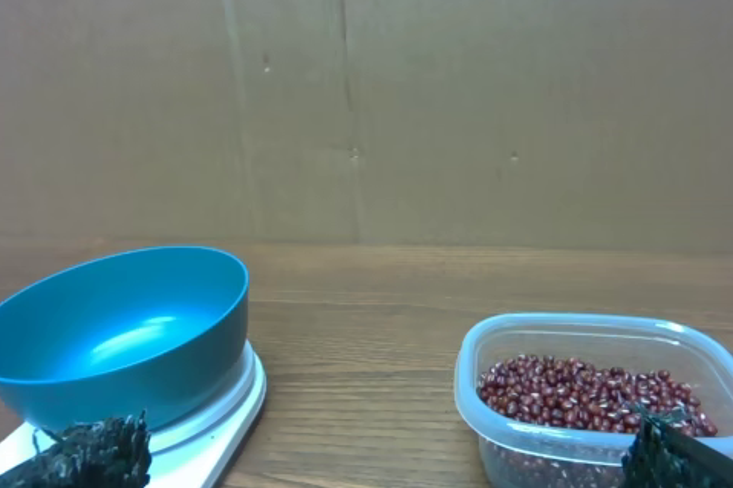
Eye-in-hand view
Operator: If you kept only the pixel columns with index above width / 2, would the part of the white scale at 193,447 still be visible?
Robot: no
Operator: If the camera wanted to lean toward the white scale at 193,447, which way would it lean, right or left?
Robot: left
